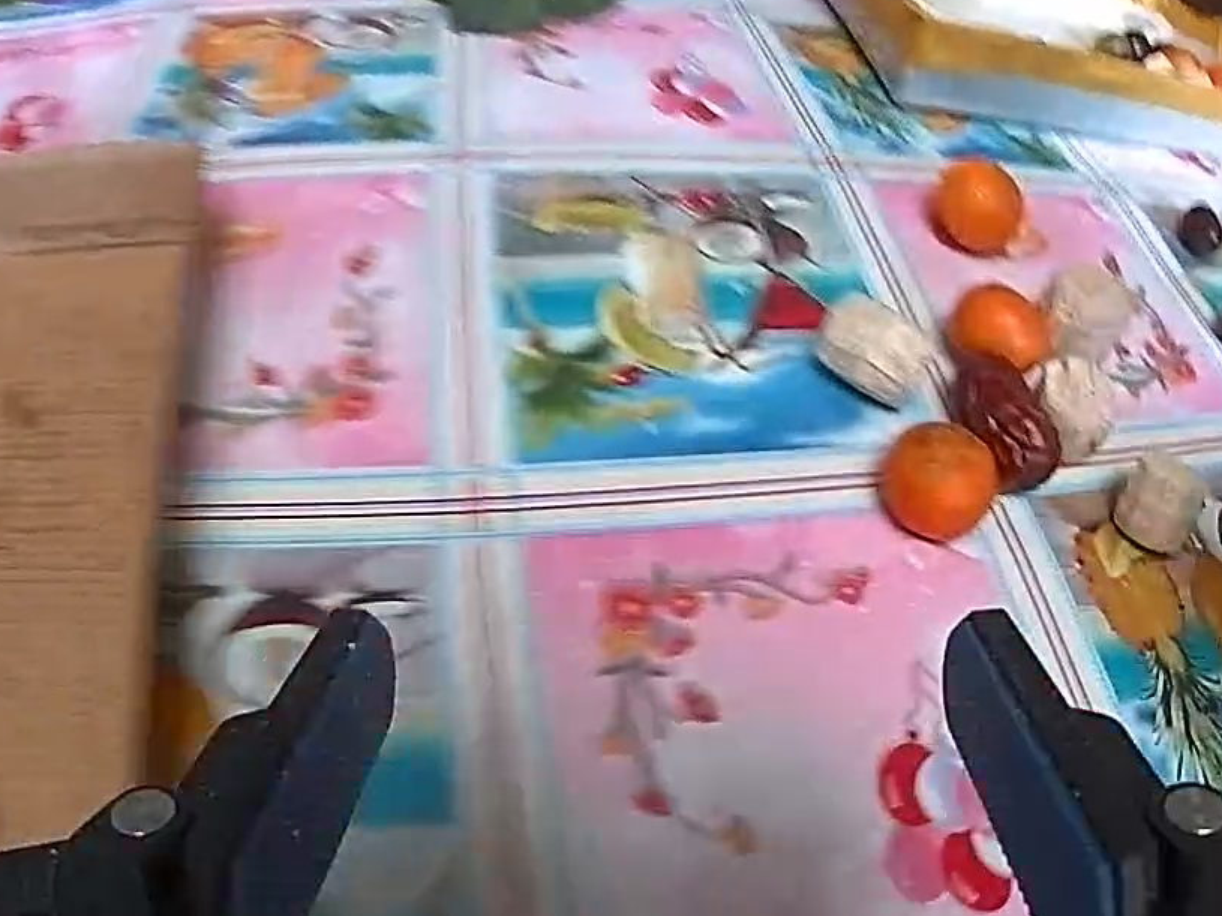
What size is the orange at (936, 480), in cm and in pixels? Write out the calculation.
Actual size ≈ 3.0 cm
Edges: (904, 530), (969, 432)
Apparent size = √((969 − 904)² + (530 − 432)²) = 118 px
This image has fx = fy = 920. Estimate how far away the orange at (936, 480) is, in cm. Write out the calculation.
Distance from the camera = focal length × actual size / apparent size = 920 × 3.0 / 118 = 23.4 cm
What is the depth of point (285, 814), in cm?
7.6
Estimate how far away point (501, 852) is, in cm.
16.8
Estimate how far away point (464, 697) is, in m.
0.191
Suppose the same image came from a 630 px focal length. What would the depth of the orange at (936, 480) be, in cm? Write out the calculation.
Distance from the camera = focal length × actual size / apparent size = 630 × 3.0 / 118 = 16.0 cm
